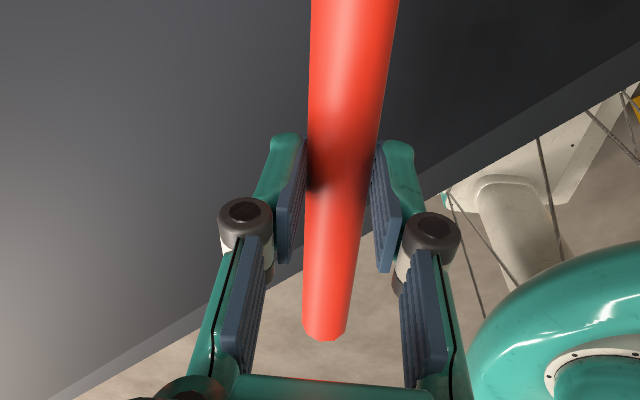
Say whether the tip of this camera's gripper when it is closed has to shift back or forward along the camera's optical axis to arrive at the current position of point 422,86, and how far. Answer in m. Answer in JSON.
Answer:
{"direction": "forward", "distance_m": 0.158}

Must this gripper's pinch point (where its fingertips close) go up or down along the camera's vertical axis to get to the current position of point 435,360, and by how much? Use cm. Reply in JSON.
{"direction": "down", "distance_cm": 3.7}

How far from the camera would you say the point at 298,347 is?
2.150 metres

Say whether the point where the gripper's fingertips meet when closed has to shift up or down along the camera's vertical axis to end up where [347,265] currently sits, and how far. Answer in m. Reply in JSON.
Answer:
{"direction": "down", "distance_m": 0.034}

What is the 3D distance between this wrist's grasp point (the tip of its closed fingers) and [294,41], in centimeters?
18.4

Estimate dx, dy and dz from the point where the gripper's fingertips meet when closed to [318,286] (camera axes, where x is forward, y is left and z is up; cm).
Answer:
(4.0, 0.7, -4.5)

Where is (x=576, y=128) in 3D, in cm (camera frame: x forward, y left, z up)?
(97.6, -66.2, 18.4)

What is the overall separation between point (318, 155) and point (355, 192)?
20mm

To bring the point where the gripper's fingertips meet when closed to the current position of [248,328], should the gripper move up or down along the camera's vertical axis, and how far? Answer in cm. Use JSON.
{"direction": "down", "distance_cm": 3.4}

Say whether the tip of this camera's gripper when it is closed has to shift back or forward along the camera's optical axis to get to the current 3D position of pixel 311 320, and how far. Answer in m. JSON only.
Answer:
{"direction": "forward", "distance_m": 0.060}

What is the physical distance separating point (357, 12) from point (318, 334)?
15.7cm

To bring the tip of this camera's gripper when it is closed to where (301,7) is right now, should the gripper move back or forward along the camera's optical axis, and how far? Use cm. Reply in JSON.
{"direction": "forward", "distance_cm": 12.9}

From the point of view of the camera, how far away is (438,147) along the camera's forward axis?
12.87 inches

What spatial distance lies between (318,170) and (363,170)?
0.016 metres

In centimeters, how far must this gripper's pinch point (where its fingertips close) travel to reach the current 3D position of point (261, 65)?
19.3

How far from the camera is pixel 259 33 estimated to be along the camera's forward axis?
0.278m

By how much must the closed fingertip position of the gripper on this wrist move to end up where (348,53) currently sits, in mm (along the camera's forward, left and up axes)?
(-28, -1, 37)

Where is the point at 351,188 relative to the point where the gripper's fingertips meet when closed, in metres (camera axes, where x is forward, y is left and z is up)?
(0.003, -0.005, -0.001)

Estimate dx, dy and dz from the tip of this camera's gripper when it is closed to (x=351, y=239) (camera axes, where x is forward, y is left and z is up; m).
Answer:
(0.022, -0.006, -0.021)

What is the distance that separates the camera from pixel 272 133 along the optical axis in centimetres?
33.0
